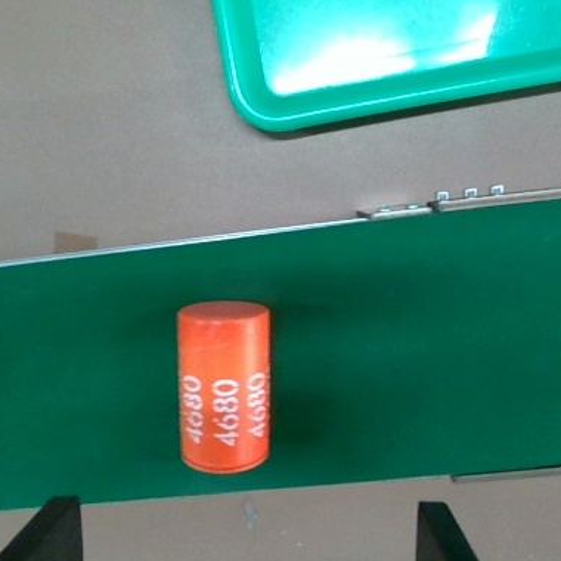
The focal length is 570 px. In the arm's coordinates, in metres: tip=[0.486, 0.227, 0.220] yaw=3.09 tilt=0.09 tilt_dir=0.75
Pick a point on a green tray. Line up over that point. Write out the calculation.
Green tray: pixel (335, 36)
Spot straight below the gripper: (287, 364)
Error right in the picture ≈ 0.028 m
Error up in the picture ≈ 0.188 m
Picture right, in the arm's axes = (cos(yaw), sin(yaw)) = (cos(3.09), sin(3.09)) = (-0.999, 0.052)
Picture up, in the arm's axes = (-sin(yaw), cos(yaw)) = (-0.052, -0.999)
Move = error right · picture right + error up · picture up = 0.028 · (-0.999, 0.052) + 0.188 · (-0.052, -0.999) = (-0.038, -0.186) m
Goal = tip + move = (0.486, 0.227) + (-0.038, -0.186) = (0.448, 0.041) m
Length of the move = √((-0.038)² + (-0.186)²) = 0.190 m
Lined up already (within 0.02 m)? 0.190 ≥ 0.02, so no
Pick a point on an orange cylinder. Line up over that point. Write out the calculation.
Orange cylinder: pixel (223, 335)
Spot straight below the gripper: (287, 364)
Error right in the picture ≈ -0.024 m
Error up in the picture ≈ 0.031 m
Picture right, in the arm's axes = (cos(yaw), sin(yaw)) = (cos(3.09), sin(3.09)) = (-0.999, 0.052)
Picture up, in the arm's axes = (-sin(yaw), cos(yaw)) = (-0.052, -0.999)
Move = error right · picture right + error up · picture up = -0.024 · (-0.999, 0.052) + 0.031 · (-0.052, -0.999) = (0.022, -0.032) m
Goal = tip + move = (0.486, 0.227) + (0.022, -0.032) = (0.508, 0.195) m
Length of the move = √(0.022² + (-0.032)²) = 0.039 m
Lined up already (within 0.02 m)? 0.039 ≥ 0.02, so no
